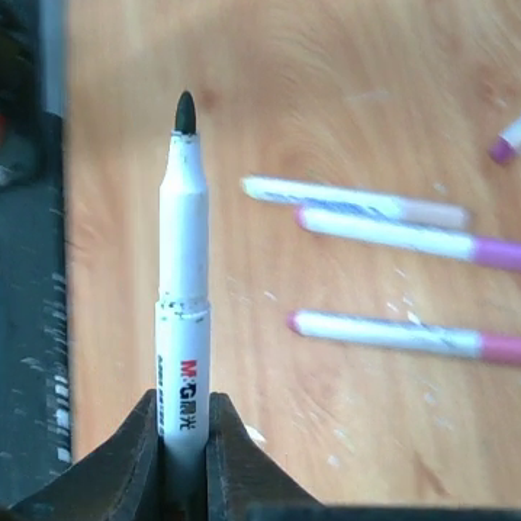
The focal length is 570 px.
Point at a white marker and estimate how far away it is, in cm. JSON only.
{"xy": [357, 202], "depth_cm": 29.6}
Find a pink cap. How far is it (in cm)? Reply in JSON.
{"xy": [499, 350], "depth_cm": 24.9}
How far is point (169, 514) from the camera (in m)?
0.109
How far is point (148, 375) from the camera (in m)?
0.338
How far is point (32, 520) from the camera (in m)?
0.067
